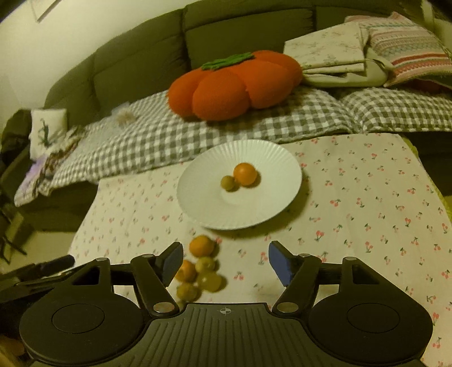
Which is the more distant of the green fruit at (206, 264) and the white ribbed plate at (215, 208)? The white ribbed plate.
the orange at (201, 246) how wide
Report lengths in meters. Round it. 0.03 m.
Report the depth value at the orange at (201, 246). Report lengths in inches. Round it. 11 in.
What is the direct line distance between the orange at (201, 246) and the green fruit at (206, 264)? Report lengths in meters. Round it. 0.03 m.
